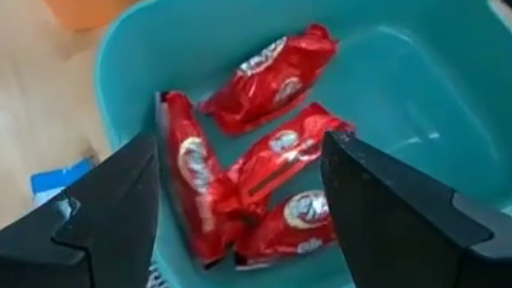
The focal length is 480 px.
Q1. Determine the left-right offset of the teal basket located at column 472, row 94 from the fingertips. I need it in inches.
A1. right by 5.3

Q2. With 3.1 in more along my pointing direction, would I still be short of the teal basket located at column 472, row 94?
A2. Yes.

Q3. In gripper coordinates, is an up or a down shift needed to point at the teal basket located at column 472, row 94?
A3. down

